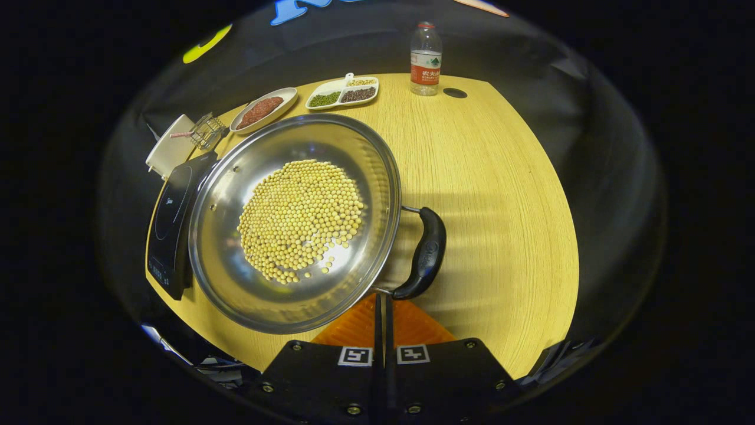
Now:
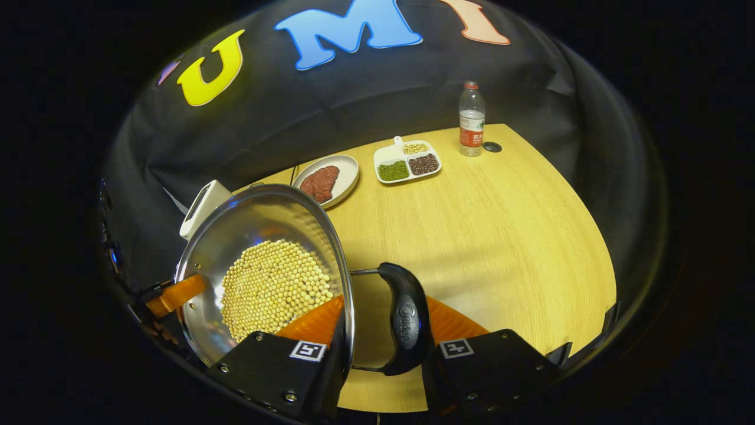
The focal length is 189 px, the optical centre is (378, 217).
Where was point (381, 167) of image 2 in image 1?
[316, 97]
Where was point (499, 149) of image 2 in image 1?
[463, 96]
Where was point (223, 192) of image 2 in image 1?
[187, 123]
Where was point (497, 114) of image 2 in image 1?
[476, 69]
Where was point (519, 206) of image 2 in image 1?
[454, 149]
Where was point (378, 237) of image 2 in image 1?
hidden
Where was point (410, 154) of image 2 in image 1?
[351, 87]
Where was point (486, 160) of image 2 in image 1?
[438, 101]
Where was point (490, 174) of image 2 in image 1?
[433, 113]
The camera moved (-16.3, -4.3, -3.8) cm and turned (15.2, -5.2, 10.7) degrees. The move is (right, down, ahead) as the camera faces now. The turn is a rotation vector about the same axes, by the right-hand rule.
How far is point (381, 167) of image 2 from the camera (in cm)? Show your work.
Match in image 1: (316, 97)
Lens distortion: too large to triangulate
Depth by eye: about 46.6 cm
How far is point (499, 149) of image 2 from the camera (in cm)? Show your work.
Match in image 1: (463, 96)
Lens distortion: too large to triangulate
Depth by eye: about 41.6 cm
